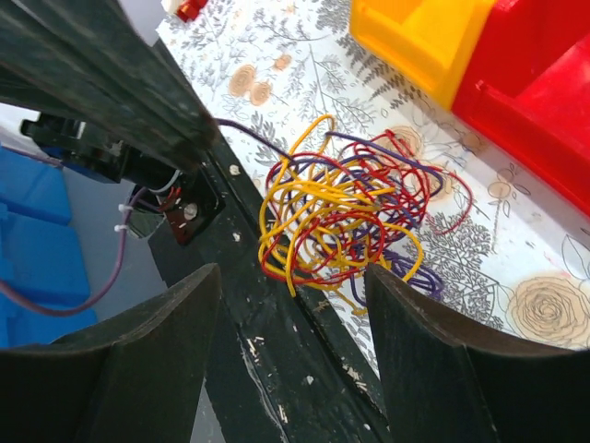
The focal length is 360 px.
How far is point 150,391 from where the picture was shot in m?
0.078

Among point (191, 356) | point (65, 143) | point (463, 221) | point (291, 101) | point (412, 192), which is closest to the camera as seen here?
point (191, 356)

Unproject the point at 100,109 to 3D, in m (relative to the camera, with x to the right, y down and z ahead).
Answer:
(-0.032, -0.019, 0.059)

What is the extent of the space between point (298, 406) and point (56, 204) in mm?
486

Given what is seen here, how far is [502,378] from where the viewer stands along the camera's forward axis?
4.9cm

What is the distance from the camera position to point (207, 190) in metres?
0.386

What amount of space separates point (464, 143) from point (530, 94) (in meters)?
0.048

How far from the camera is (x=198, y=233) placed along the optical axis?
0.385m

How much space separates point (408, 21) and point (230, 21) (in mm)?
247

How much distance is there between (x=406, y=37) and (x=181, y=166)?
0.763 ft

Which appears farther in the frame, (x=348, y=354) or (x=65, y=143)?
(x=65, y=143)

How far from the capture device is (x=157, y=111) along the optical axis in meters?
0.062

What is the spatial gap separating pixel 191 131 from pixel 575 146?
0.193 metres

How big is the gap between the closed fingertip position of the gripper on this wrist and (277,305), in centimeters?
16.7

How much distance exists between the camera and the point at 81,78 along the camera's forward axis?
56 mm

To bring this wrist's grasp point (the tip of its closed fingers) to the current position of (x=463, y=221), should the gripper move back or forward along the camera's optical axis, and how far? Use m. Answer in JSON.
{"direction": "forward", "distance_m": 0.089}

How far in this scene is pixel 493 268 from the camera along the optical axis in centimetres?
22.1

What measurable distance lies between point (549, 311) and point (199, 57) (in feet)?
1.522

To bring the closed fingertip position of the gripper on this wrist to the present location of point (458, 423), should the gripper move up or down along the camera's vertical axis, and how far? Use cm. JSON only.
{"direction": "down", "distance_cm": 1.7}

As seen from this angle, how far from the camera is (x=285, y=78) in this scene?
14.50 inches

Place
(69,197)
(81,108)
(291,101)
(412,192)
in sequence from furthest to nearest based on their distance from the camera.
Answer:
(69,197) → (291,101) → (412,192) → (81,108)

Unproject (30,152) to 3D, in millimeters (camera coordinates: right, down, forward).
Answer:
(-439, -121, 594)

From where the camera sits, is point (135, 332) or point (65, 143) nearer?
point (135, 332)

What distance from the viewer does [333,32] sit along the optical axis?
34.8 cm

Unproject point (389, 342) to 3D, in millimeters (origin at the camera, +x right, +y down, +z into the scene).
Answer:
(28, 35, 109)

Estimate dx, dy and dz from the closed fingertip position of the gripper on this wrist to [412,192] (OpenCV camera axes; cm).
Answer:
(8.6, -4.3, 11.2)
